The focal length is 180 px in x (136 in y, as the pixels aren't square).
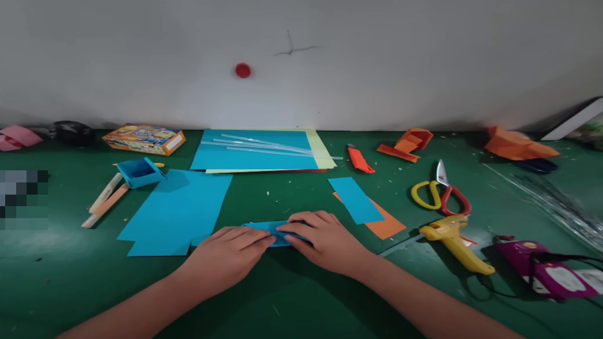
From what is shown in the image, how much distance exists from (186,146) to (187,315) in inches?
17.67

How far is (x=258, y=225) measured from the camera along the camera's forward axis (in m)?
0.310

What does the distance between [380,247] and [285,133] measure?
17.33 inches

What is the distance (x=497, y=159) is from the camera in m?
0.623

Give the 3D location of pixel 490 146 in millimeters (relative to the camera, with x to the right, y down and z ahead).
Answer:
(537, -81, 642)

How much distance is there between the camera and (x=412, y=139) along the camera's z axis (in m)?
0.545

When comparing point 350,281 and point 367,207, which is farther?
point 367,207

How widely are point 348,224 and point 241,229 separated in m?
0.204

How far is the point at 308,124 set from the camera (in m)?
0.582

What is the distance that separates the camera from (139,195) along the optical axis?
0.315m

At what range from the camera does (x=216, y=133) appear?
506 mm

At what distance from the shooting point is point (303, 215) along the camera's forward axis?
30.3cm

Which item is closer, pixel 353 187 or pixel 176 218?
pixel 176 218

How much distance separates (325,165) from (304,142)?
0.123 m

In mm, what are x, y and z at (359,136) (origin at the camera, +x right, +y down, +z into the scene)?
(172, -130, 624)

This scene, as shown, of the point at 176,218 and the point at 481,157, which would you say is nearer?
the point at 176,218

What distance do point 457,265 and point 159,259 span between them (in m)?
0.485

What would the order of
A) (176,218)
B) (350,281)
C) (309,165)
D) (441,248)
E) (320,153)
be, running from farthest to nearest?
(320,153) → (309,165) → (441,248) → (176,218) → (350,281)

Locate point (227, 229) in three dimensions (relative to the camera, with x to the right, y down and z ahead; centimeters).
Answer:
(-10.9, 11.7, 24.6)

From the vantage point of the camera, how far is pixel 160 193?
32.9cm

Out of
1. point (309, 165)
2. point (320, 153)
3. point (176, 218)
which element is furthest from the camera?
point (320, 153)

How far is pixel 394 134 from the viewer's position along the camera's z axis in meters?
0.679

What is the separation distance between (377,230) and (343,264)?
0.137 m
